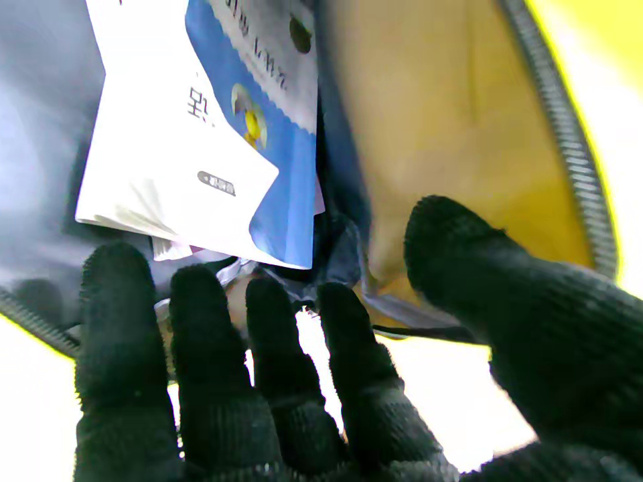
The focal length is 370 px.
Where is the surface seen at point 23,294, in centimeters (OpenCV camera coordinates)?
(-12.9, 2.3, 16.6)

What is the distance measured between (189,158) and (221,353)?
0.122 m

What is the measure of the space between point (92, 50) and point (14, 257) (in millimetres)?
102

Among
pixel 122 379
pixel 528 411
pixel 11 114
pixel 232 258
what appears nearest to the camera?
pixel 528 411

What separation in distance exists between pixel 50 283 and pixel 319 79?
20.0 centimetres

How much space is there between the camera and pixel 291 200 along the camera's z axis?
0.240 meters

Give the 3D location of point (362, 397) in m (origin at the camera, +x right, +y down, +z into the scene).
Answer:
(0.013, 0.049, 0.113)

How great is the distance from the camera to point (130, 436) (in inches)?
3.10

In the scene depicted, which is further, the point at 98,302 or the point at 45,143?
the point at 45,143

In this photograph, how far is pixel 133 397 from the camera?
0.280 feet

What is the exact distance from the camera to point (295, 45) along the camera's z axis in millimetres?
247

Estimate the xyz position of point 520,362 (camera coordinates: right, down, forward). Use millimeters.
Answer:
(35, 21, 62)

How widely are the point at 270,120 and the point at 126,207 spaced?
10.0 centimetres

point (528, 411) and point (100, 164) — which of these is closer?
point (528, 411)

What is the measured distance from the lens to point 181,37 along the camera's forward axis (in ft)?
0.628

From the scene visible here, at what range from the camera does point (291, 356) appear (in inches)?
4.79

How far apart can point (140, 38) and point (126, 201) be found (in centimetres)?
8.1

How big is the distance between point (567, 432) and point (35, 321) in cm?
20.2

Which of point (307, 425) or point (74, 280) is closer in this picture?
point (307, 425)

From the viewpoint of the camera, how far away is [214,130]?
203 mm

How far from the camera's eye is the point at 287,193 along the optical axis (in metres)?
0.238

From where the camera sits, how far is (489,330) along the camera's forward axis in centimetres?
6.8

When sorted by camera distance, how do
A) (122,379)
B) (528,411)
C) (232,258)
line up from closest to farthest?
(528,411)
(122,379)
(232,258)
